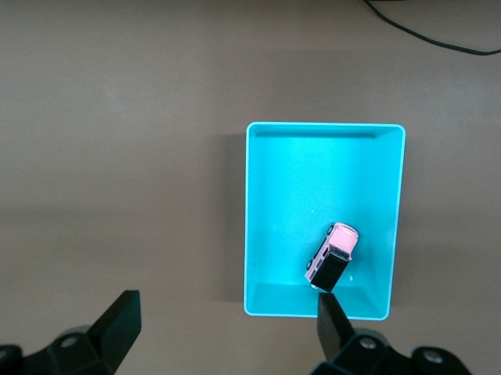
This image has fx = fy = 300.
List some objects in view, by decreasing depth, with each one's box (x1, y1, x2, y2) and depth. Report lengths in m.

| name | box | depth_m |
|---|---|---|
| blue plastic tray | [243, 123, 405, 320] | 0.570 |
| pink toy car | [305, 223, 359, 292] | 0.525 |

